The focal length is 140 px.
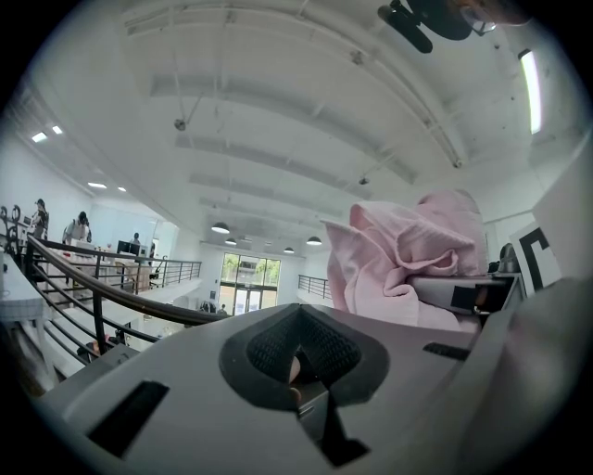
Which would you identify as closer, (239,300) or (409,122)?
(409,122)

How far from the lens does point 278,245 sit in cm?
702.9

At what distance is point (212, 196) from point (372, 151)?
488.6 cm

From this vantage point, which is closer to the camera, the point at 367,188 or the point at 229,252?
the point at 367,188

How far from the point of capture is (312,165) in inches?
125.83

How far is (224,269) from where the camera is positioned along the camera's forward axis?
6.197 metres

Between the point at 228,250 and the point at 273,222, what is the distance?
271.7 cm

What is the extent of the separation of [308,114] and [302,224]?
4.285 m

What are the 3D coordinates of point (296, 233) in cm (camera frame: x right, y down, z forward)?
(-2.8, -2.9, 694.2)

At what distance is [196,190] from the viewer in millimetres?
4015

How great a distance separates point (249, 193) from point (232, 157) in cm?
138.8

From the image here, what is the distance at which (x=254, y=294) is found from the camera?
21.200 ft

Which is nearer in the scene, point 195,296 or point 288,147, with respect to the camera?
point 288,147

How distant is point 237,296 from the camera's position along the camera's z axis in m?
6.169

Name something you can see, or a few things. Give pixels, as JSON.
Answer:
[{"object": "towel", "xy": [408, 260]}]

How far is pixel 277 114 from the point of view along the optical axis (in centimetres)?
180.0

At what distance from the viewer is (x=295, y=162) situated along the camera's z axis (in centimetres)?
315.6

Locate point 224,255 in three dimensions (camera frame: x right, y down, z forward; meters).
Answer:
(-3.532, 1.054, 6.272)
